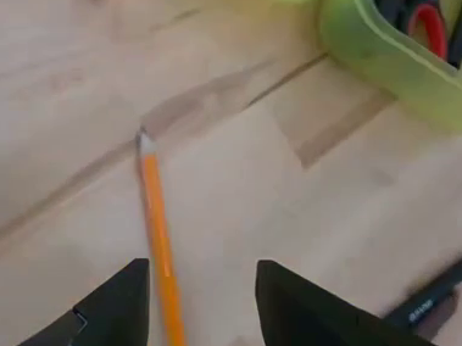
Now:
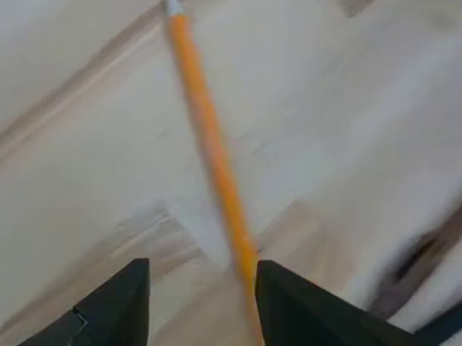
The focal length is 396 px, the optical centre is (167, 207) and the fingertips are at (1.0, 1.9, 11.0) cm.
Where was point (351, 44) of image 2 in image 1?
[303, 191]
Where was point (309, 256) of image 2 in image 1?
out of view
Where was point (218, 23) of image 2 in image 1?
[185, 164]
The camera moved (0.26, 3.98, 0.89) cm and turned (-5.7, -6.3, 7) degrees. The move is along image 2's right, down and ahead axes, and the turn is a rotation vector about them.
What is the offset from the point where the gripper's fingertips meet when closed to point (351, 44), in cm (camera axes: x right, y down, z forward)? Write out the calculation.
Same point in image 1: (303, 191)
Lens distortion: small
With the camera's turn undone = (303, 191) rotated by (5.7, 6.3, -7) degrees = (350, 129)
Parallax in y = 129 − 44 = 85 px
Pixels from centre = 129 − 207 = -78 px
Depth = (focal length × move down − pixels from centre × move ahead) ÷ parallax = (396 × 3.98 − (-78) × 0.89) ÷ 85 = (1576.08 − (-69.42)) ÷ 85 = 1645.5 ÷ 85 = 19.4 cm
Right of the camera = (x − centre x) × depth ÷ focal length = (351 − 167) × 19.4 ÷ 396 = 9.0 cm
Down from the camera = (y − centre y) × depth ÷ focal length = (44 − 207) × 19.4 ÷ 396 = -8.0 cm
From the fingertips = (right, down, depth) − fingertips = (9.0, -8.0, 19.4) − (1.0, 1.9, 11.0) = (8.0, -9.9, 8.4) cm
Is that point where the fingertips would close? no
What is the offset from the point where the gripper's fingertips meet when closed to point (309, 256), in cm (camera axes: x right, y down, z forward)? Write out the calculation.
Same point in image 1: out of view, so can't triangulate
Estimated depth ≈ 17.5 cm
Right of the camera = (x − centre x) × depth ÷ focal length = (309 − 167) × 17.5 ÷ 396 = 6.3 cm
Down from the camera = (y − centre y) × depth ÷ focal length = (256 − 207) × 17.5 ÷ 396 = 2.2 cm
From the fingertips = (right, down, depth) − fingertips = (6.3, 2.2, 17.5) − (1.0, 1.9, 11.0) = (5.3, 0.3, 6.5) cm
Is that point where the fingertips would close? no
